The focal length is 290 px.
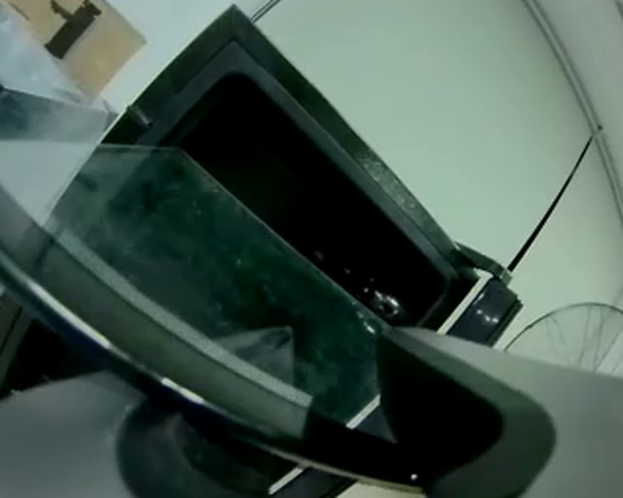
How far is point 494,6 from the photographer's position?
0.96 metres

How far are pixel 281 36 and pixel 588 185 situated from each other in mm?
2088

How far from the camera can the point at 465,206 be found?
1.26 metres

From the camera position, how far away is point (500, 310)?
27.6 centimetres

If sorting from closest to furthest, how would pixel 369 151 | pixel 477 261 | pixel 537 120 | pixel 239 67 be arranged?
1. pixel 239 67
2. pixel 369 151
3. pixel 477 261
4. pixel 537 120

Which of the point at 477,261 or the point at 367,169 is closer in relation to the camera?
the point at 367,169

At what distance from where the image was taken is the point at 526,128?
1.21 m

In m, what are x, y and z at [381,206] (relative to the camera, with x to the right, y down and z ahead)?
(0.063, -0.037, 0.261)

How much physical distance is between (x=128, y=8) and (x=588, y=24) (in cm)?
206.6

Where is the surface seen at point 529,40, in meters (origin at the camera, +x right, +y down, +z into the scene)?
(1.148, -1.041, 1.054)

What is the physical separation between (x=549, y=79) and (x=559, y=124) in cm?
26.9

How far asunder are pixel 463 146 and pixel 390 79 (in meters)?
0.45

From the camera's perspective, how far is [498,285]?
0.28m

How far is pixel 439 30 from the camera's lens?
95.5cm

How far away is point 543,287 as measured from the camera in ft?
5.30

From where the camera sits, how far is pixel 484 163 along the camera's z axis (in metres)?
1.21

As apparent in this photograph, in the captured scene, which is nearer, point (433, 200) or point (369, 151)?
point (369, 151)
